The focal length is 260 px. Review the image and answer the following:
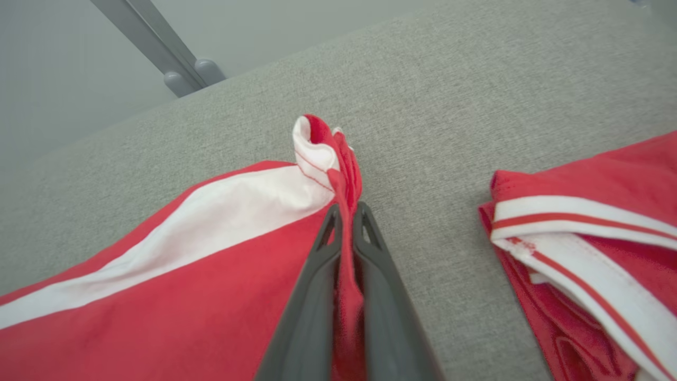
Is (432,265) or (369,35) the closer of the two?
(432,265)

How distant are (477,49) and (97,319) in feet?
1.003

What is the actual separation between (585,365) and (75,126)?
829 millimetres

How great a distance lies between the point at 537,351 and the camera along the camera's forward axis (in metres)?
0.112

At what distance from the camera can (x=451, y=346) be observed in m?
0.119

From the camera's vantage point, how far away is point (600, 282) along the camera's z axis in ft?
0.310

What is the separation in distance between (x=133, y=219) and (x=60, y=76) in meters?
0.499

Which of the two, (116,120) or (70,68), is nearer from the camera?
(70,68)

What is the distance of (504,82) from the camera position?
0.180 meters

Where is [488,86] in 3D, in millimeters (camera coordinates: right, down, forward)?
(106, -71, 181)

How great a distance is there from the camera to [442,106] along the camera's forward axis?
0.590 feet

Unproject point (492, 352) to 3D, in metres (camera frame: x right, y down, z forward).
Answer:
(0.070, 0.074, 0.115)

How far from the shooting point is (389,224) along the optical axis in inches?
5.86

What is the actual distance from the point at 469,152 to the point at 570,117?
6.8 centimetres

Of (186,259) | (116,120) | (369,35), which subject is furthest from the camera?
(116,120)

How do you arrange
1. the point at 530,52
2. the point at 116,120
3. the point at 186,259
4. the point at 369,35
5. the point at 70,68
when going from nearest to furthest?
the point at 186,259
the point at 530,52
the point at 369,35
the point at 70,68
the point at 116,120

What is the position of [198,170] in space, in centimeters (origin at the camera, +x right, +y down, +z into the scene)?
(-10.4, -1.3, 19.5)

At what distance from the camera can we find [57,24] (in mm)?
381

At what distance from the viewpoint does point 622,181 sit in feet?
0.369

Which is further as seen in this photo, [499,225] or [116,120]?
[116,120]

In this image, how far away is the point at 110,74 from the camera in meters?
0.471

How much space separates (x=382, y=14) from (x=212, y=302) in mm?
552

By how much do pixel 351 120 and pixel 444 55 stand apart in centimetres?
9.4
